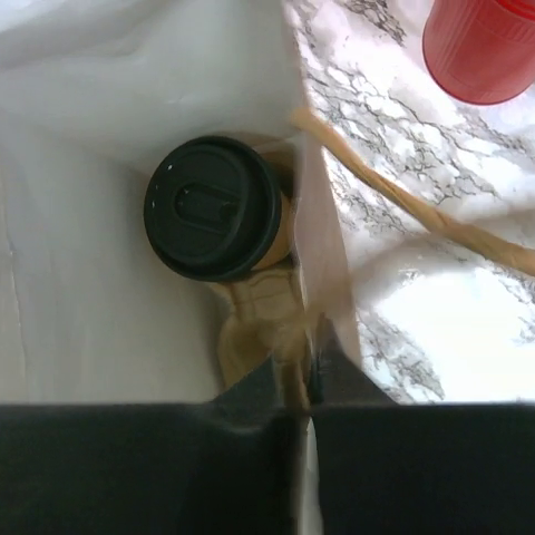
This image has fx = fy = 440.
Operator: How far left or right should I steer the arm to line up with the red cup? (in centimetres) Roughly is fine.
Robot: 11 cm to the right
